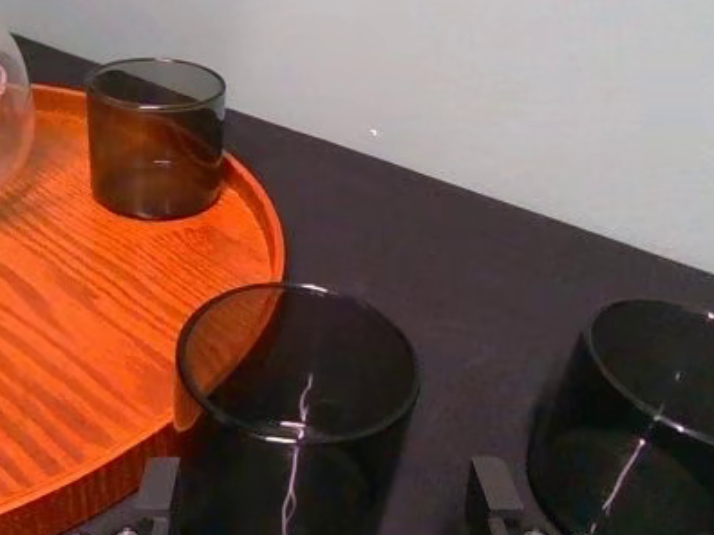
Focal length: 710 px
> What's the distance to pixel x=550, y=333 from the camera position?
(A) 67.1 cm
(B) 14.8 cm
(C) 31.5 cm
(C)
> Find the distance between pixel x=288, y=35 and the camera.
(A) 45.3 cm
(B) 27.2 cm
(A)
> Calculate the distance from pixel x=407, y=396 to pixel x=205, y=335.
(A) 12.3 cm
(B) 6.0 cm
(B)
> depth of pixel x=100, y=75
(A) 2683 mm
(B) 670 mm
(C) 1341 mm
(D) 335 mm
(D)
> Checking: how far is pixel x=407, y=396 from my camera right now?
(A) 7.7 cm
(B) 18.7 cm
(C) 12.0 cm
(B)
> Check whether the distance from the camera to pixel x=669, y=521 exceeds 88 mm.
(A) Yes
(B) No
(A)
